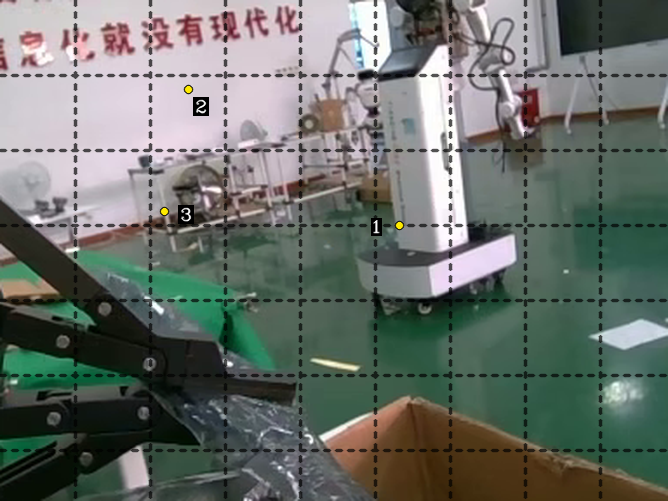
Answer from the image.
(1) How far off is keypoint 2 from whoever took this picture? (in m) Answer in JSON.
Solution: {"value_m": 6.17}
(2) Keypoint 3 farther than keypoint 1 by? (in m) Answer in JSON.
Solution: {"value_m": 2.57}
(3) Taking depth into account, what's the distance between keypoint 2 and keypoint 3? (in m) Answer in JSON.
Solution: {"value_m": 1.16}
